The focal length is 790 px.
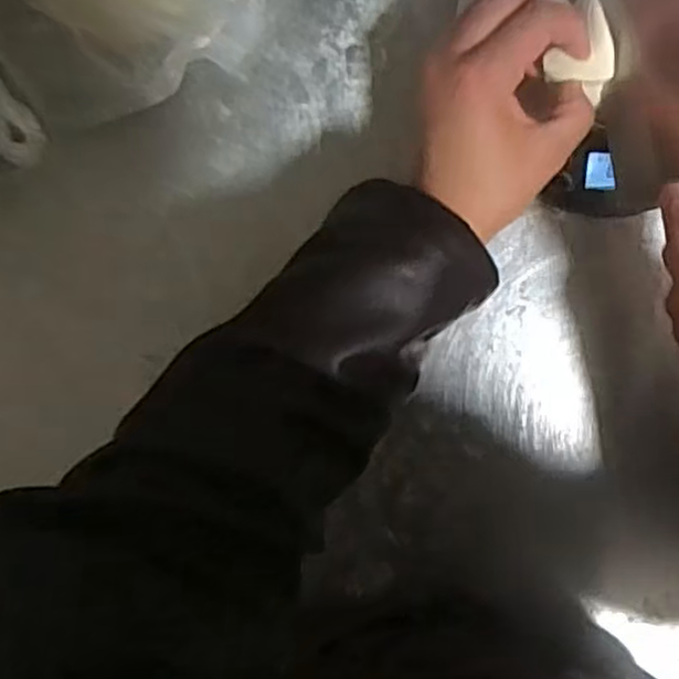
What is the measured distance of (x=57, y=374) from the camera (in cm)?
52.8

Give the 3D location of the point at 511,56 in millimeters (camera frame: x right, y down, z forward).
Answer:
(82, -131, 355)

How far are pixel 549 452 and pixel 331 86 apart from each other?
0.882 feet

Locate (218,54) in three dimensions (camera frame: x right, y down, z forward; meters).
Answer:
(-0.063, -0.161, 0.467)

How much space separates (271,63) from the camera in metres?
0.487

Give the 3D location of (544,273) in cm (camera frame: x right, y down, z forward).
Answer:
(13.5, -4.3, 48.9)

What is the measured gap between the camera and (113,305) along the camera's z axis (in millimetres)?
513

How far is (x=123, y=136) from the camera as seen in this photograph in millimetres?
499

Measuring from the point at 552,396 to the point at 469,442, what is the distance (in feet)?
0.204

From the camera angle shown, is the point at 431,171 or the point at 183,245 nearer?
the point at 431,171

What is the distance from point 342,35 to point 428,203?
161 mm

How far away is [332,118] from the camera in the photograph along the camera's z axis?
489 millimetres

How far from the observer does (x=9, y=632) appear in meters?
0.276

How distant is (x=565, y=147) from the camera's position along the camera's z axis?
0.380 metres

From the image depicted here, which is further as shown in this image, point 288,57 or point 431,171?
point 288,57

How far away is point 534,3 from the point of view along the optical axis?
14.22 inches

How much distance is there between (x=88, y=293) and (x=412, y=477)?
230 millimetres

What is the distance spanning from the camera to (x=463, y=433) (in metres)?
0.509

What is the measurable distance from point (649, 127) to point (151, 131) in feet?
0.952

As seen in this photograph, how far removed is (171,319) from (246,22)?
179mm
